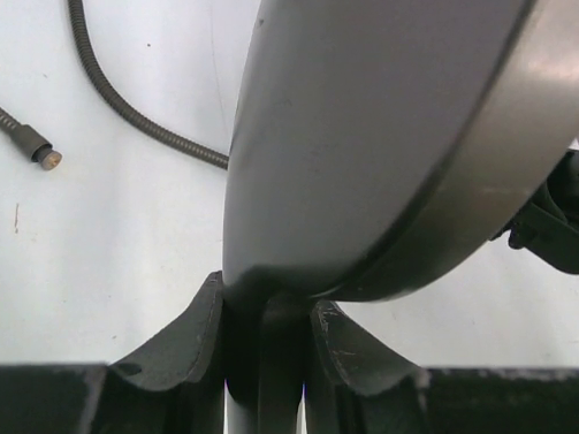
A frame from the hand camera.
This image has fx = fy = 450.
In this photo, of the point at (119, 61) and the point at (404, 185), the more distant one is the point at (119, 61).
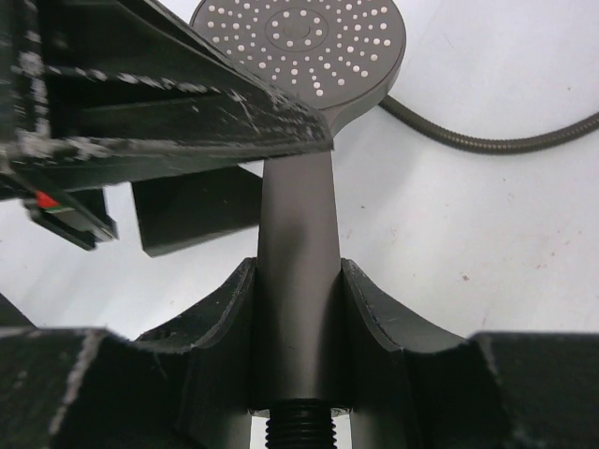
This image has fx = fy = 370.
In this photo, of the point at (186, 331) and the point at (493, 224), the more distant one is the point at (493, 224).
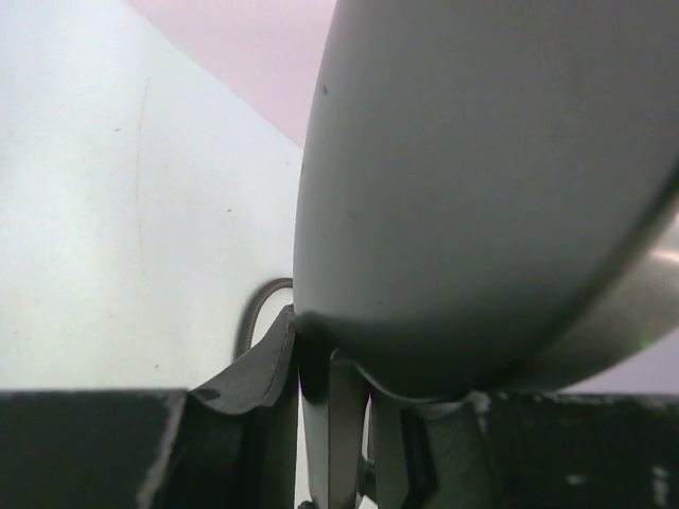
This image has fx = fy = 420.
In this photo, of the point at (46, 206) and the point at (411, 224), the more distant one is the point at (46, 206).
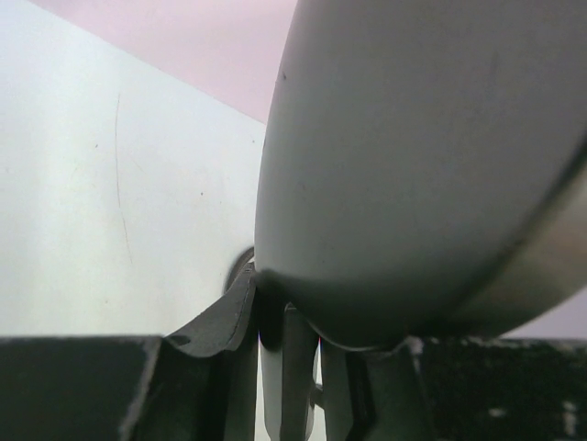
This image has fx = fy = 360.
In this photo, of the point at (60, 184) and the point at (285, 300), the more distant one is the point at (60, 184).
